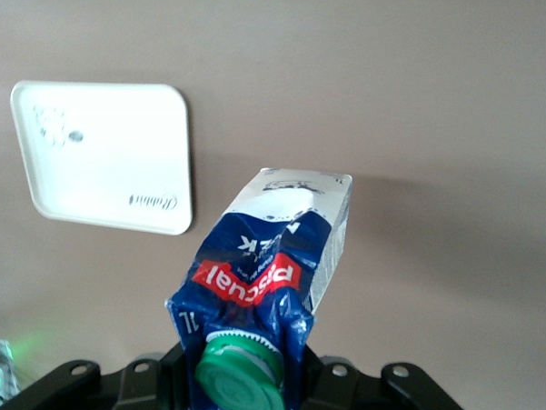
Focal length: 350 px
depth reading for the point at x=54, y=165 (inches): 23
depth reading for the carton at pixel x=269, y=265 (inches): 6
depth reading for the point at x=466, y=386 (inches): 20
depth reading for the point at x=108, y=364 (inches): 28
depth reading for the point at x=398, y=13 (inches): 15
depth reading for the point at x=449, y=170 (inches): 17
